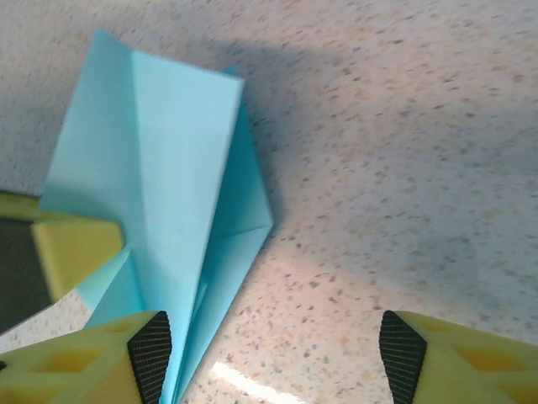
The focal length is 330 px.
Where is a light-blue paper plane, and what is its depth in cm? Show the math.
Location: (155, 156)
Endpoints: (44, 189), (256, 256)
Span in pixels = sqrt((256 - 44)^2 + (256 - 189)^2) = 222 px
Real span ≈ 10.7 cm
Distance from the camera = focal length * real span / span in pixels = 330 * 10.7 / 222 = 15.9 cm
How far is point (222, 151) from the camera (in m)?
0.139
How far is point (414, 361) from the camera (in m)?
0.072
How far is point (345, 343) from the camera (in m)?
0.156
